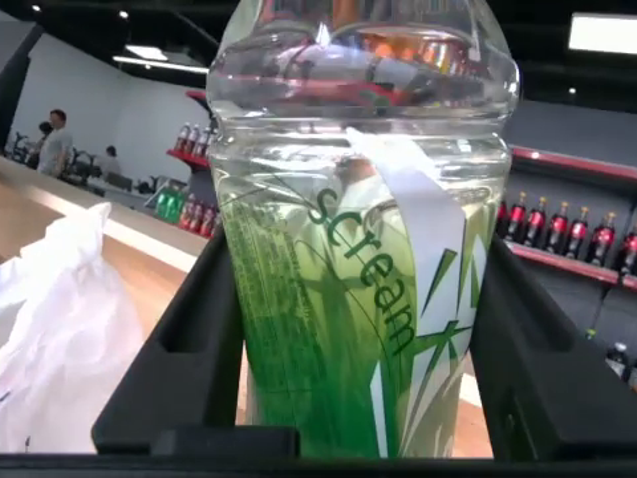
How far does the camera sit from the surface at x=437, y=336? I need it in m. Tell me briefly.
It's about 0.086 meters away.
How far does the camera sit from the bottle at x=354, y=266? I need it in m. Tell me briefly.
It's about 0.078 meters away.
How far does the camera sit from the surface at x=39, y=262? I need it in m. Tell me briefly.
It's about 0.270 meters away.
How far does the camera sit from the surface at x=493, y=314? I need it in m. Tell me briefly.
It's about 0.088 meters away.
